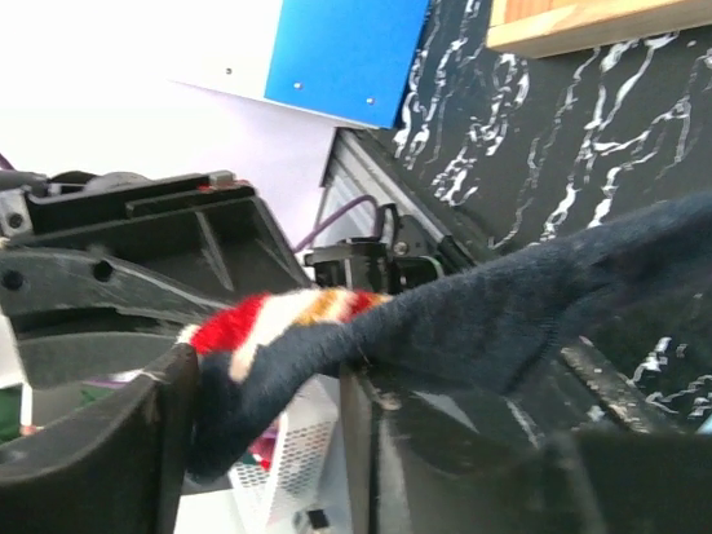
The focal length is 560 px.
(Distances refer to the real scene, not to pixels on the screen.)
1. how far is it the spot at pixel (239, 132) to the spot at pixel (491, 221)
A string stretched from the spot at pixel (239, 132) to the spot at pixel (491, 221) would measure 38.5 cm.
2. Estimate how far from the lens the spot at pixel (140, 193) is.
The depth of the spot at pixel (140, 193) is 21.3 cm.
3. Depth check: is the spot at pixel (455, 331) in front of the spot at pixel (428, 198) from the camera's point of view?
yes
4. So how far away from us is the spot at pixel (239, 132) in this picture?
The z-distance from the camera to the spot at pixel (239, 132) is 76.3 cm.
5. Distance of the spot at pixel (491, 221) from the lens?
Relative to the camera, the spot at pixel (491, 221) sits at a depth of 54.9 cm.
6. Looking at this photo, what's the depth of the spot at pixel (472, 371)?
The spot at pixel (472, 371) lies at roughly 13.8 cm from the camera.
